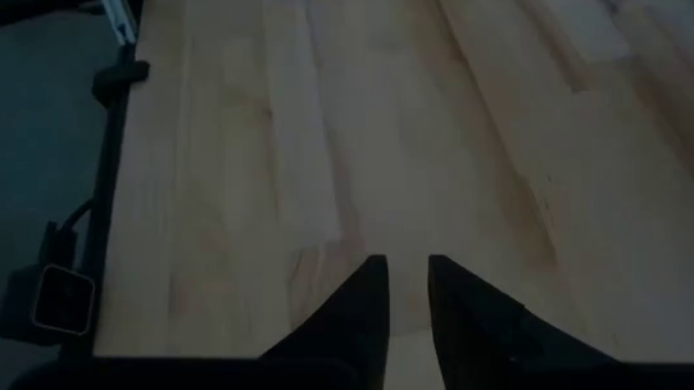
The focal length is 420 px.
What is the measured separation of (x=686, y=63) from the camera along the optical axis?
0.33m

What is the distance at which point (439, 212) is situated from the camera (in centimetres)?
30.8

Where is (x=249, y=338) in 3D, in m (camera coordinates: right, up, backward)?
(-0.067, -0.099, -0.291)

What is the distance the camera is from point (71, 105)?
0.46 metres

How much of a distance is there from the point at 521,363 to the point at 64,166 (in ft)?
1.56

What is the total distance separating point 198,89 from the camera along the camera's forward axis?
0.43m

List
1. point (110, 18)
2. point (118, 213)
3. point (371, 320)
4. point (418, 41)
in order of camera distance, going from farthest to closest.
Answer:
point (110, 18), point (418, 41), point (118, 213), point (371, 320)

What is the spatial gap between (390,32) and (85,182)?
1.071ft

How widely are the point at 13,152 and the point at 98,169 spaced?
0.405 ft

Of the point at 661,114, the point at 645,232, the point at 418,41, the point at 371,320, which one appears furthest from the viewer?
the point at 418,41

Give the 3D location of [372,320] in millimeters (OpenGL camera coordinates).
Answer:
(4, -21, -69)

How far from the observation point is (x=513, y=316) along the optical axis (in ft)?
0.23

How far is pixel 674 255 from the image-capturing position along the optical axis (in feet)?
0.85

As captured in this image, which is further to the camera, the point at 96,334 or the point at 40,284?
the point at 96,334

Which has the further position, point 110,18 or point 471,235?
point 110,18

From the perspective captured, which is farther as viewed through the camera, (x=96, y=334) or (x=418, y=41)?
(x=418, y=41)

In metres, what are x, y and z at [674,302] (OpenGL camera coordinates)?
(0.203, -0.067, -0.246)

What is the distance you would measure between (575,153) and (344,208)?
7.15 inches

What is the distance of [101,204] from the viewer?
1.232ft

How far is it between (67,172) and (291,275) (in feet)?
0.87

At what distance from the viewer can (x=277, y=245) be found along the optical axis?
322mm

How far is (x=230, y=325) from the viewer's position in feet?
0.98

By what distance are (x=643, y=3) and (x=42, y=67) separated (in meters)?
0.65
